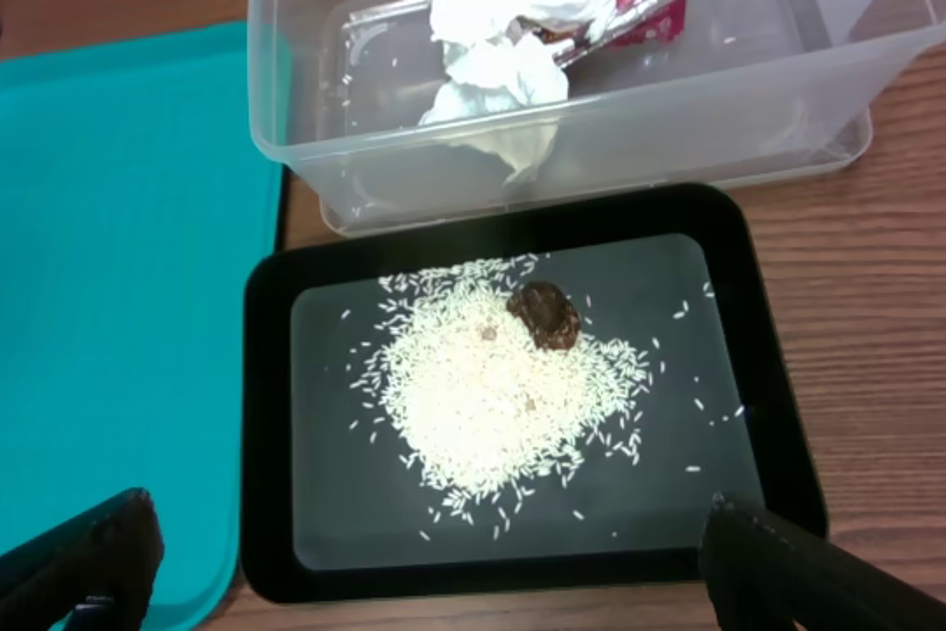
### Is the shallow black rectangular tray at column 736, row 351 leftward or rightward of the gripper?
right

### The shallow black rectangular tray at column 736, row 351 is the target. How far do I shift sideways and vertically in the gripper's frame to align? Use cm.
right 16.2 centimetres; down 7.1 centimetres

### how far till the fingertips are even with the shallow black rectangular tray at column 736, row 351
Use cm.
around 19.3 centimetres

